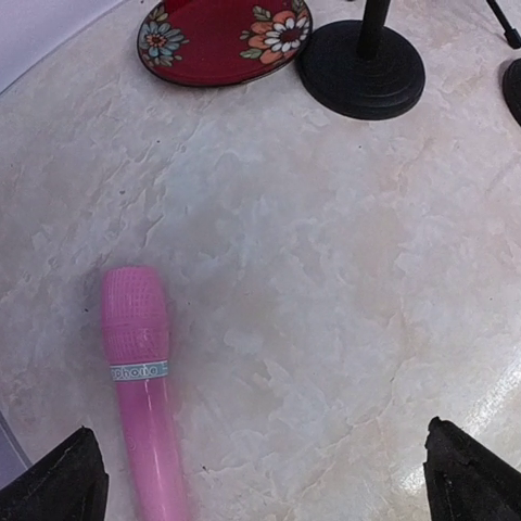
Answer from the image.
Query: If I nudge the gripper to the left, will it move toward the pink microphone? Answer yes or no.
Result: yes
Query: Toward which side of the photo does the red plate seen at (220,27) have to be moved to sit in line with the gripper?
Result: right
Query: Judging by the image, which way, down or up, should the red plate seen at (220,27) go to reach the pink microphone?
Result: down
